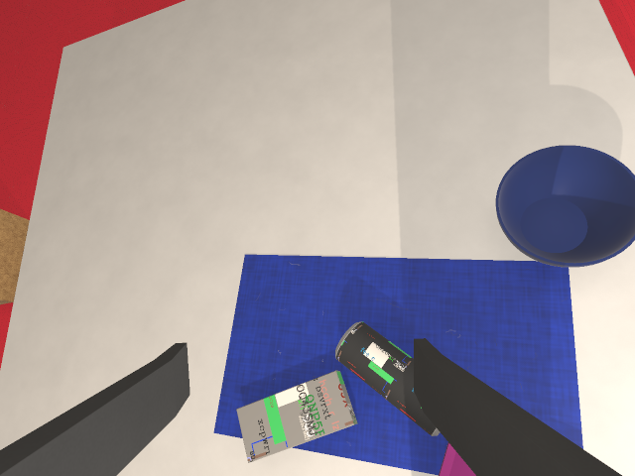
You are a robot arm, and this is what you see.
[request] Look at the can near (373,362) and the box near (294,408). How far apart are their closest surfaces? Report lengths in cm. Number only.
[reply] 1.2
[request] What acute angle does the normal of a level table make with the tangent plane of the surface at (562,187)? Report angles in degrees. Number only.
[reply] 35
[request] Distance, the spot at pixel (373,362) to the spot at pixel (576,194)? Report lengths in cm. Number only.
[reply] 30.0
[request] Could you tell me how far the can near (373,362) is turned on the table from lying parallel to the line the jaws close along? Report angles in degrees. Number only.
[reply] 39
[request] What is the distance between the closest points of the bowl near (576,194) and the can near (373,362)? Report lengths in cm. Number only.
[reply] 15.6
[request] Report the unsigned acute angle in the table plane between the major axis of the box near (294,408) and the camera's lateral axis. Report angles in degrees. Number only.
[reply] 19
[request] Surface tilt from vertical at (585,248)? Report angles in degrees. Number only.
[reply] 35
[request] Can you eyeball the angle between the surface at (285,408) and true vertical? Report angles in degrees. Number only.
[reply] 90
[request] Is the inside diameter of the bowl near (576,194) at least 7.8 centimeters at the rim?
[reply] yes
